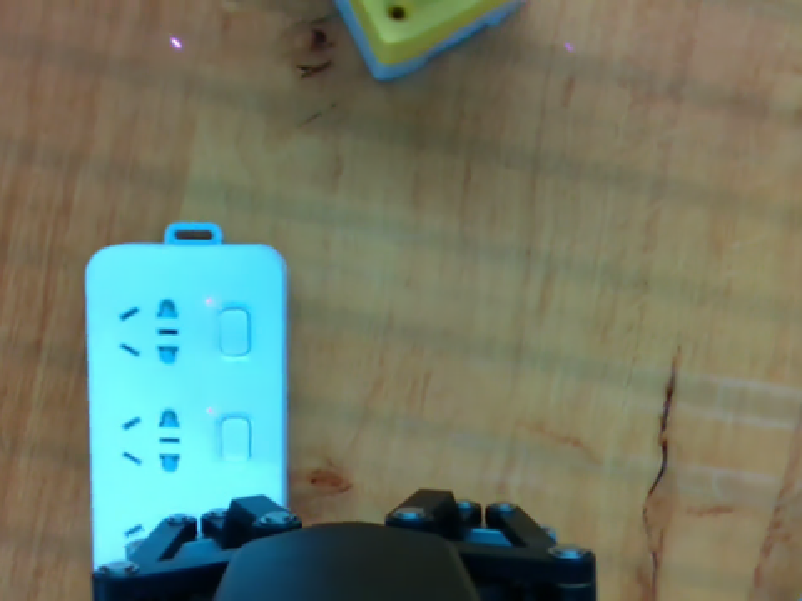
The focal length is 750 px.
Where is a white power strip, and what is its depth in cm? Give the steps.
Location: (187, 292)
Endpoints: (88, 396), (285, 390)
Size in the image = sqrt((285 - 88)^2 + (396 - 390)^2) = 197 px
Physical size ≈ 7.5 cm
Distance = focal length * physical size / size in the image = 750 * 7.5 / 197 = 28.6 cm
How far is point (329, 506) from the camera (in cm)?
32.7
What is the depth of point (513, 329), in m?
0.319
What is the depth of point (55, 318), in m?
0.313
